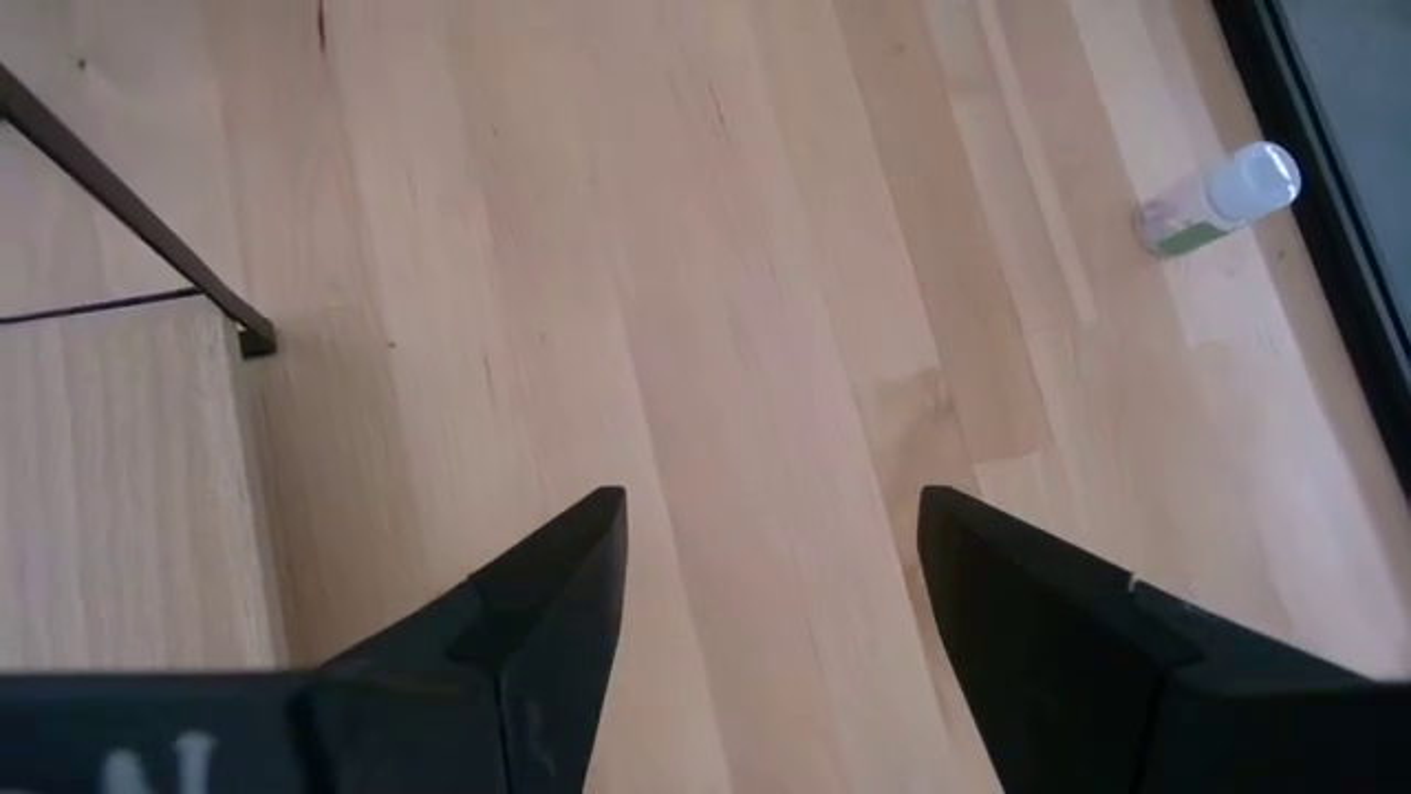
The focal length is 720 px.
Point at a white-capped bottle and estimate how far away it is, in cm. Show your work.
Pixel: (1246, 188)
Edges: (1204, 175), (1232, 230)
Apparent size = √((1232 - 1204)² + (230 - 175)²) = 62 px
True size ≈ 2.9 cm
Distance = focal length · true size / apparent size = 720 · 2.9 / 62 = 33.7 cm
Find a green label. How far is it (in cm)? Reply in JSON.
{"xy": [1198, 232], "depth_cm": 34.7}
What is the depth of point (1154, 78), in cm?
40.0
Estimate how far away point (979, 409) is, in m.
0.335
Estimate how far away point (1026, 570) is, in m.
0.078
